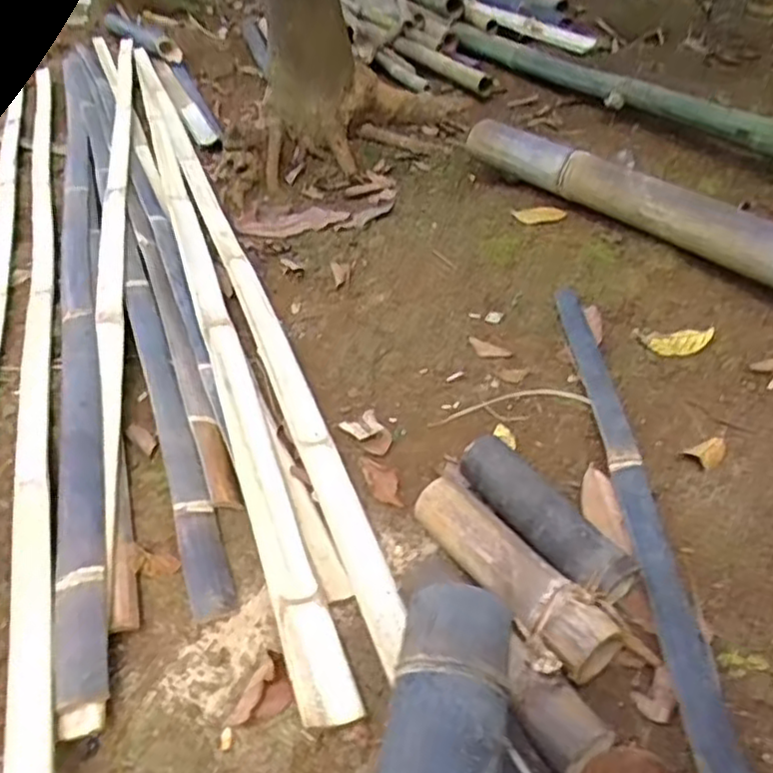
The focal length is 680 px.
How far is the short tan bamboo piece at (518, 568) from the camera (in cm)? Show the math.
Edges: (428, 484), (607, 664)
True span ≈ 26.5 cm
Span in the image = √((607 − 428)² + (664 − 484)²) = 254 px
Distance from the camera = focal length × true span / span in the image = 680 × 26.5 / 254 = 70.9 cm
